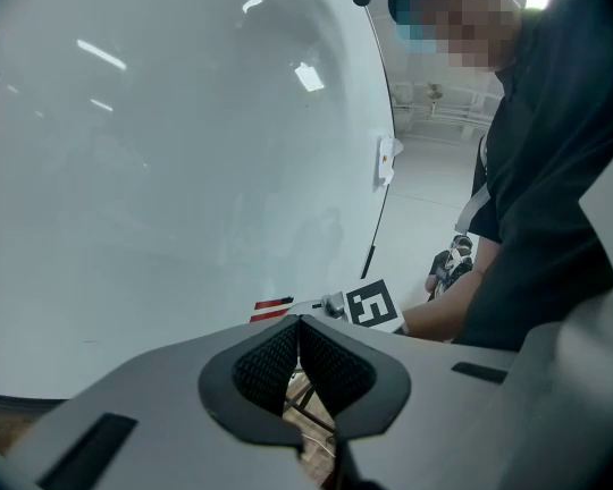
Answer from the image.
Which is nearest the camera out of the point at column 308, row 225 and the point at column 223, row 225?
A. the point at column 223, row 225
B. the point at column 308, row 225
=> A
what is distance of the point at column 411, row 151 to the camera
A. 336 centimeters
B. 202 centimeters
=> B
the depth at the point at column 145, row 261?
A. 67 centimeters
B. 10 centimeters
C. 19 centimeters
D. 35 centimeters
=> B
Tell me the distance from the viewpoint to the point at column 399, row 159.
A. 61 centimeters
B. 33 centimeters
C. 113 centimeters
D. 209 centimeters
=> D
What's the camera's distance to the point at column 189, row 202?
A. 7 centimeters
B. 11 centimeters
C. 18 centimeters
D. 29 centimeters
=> B
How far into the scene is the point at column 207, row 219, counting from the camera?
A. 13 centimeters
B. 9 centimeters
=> A
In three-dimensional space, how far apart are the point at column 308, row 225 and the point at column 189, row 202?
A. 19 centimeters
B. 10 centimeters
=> A
